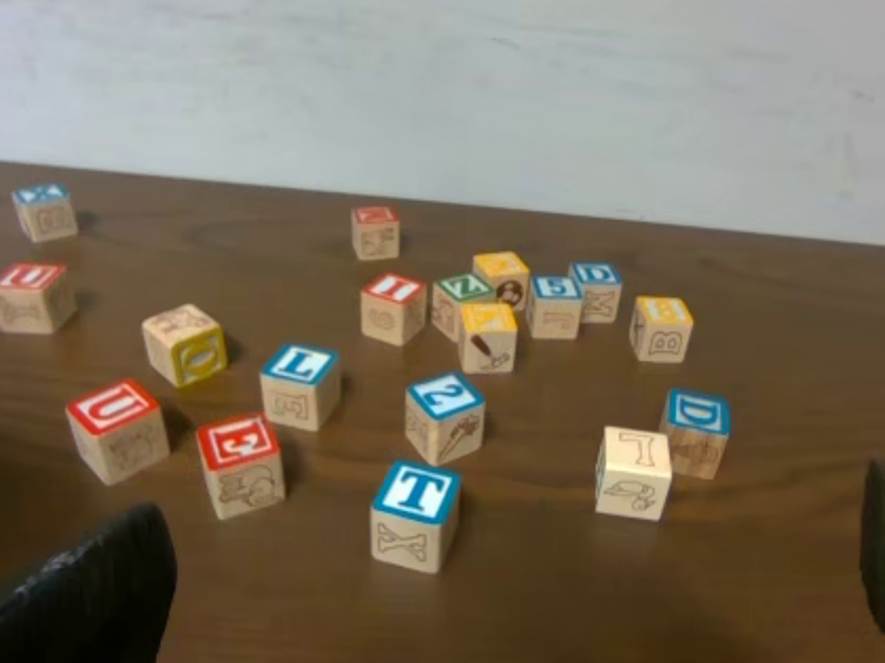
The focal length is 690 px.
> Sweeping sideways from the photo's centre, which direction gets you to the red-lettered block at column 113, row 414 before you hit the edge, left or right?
left
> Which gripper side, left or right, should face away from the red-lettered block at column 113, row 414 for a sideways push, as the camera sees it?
right
